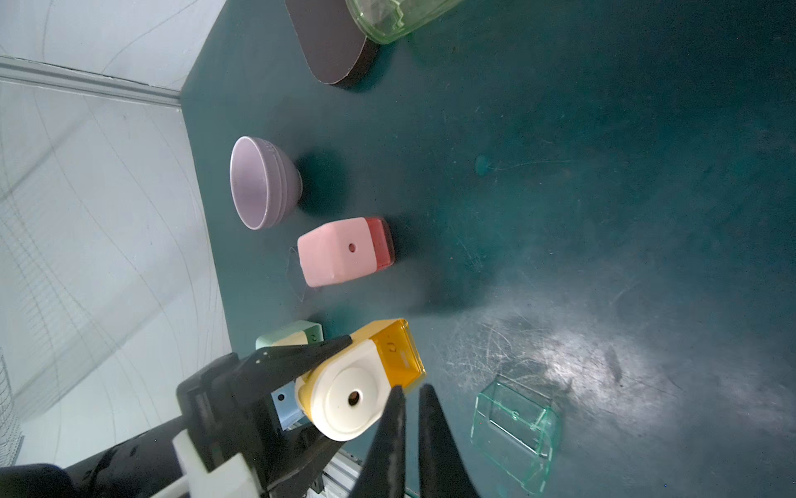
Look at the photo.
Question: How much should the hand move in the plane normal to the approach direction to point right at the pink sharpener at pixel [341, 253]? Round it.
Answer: left 0.06 meters; down 0.03 meters

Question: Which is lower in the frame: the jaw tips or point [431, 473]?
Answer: point [431, 473]

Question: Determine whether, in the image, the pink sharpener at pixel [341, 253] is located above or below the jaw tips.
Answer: above

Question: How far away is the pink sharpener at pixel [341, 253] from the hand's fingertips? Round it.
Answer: roughly 0.17 meters

